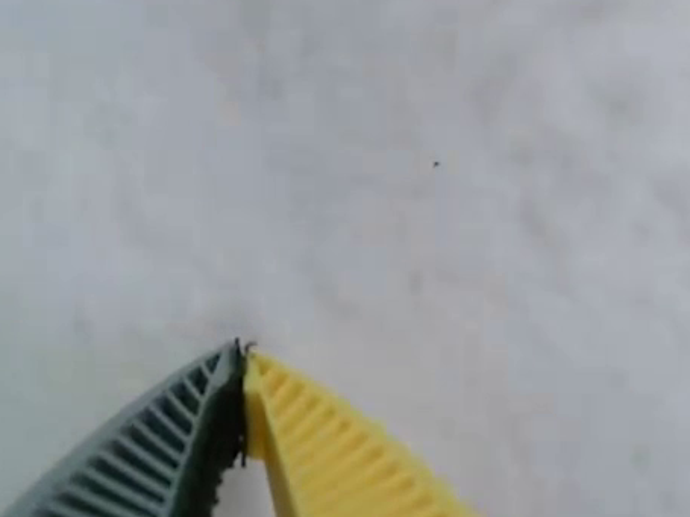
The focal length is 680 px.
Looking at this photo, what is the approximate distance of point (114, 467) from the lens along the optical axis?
0.09 meters

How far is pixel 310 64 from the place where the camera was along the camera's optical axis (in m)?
0.14

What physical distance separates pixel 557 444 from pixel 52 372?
0.10 metres

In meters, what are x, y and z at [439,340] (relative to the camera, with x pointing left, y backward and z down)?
(-0.018, -0.132, 0.016)

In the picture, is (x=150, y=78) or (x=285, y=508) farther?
(x=150, y=78)

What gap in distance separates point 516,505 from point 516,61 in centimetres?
8.4

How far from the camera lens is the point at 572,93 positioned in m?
0.14

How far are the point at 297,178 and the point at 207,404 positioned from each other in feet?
0.16

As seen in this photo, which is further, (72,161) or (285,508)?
(72,161)

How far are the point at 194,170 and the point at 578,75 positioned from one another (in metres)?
0.08

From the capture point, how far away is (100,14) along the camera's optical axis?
13.5 centimetres

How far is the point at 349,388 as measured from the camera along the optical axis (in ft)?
0.43

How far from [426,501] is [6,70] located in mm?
114

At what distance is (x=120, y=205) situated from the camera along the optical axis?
0.13 metres

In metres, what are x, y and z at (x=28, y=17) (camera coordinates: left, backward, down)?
(0.065, -0.135, -0.049)

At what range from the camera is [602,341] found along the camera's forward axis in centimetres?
13.3

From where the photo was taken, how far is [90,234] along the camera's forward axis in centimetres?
13.2

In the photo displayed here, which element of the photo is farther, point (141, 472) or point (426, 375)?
point (426, 375)

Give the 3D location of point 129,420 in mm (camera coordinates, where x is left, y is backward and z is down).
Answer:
(32, -101, 24)

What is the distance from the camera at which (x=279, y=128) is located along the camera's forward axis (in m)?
0.14

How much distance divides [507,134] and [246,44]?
0.179 ft
